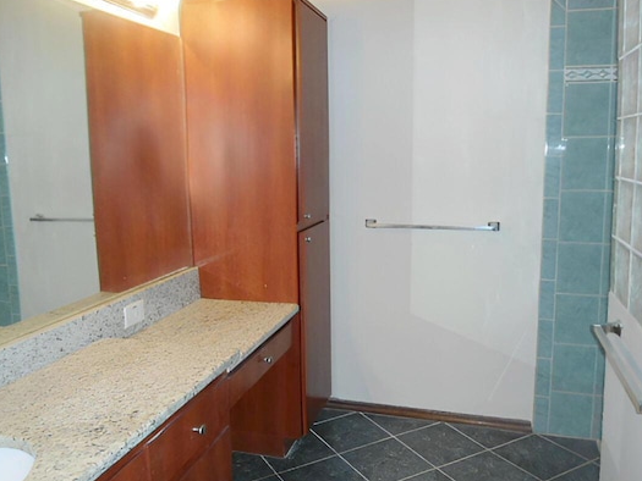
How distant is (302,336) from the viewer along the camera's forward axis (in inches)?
103

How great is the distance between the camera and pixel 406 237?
2980 mm

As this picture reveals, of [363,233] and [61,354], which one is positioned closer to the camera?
[61,354]

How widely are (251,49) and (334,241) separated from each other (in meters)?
1.08

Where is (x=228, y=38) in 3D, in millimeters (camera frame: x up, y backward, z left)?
(845, -2469, 388)

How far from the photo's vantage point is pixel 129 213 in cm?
224

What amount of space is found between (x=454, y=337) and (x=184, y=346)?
1556 mm

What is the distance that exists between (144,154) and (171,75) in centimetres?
39

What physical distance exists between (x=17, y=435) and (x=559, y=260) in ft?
7.69

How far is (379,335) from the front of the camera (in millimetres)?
3099

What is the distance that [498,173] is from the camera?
2804 millimetres

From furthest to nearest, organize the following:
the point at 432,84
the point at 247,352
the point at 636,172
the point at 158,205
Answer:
the point at 432,84 → the point at 158,205 → the point at 247,352 → the point at 636,172

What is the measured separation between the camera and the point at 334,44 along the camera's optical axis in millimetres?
2945

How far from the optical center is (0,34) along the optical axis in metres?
1.67

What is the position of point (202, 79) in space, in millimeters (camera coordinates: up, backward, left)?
(686, -2519, 506)

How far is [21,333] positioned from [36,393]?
0.76 feet

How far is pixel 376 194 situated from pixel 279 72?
85 centimetres

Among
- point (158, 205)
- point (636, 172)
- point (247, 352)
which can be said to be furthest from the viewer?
point (158, 205)

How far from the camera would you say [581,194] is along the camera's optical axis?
8.85 feet

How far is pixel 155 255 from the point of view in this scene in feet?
7.78

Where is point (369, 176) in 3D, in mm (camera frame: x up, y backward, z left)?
(326, -2986, -250)

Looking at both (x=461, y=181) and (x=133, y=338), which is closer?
(x=133, y=338)

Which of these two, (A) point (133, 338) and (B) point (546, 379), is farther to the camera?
(B) point (546, 379)
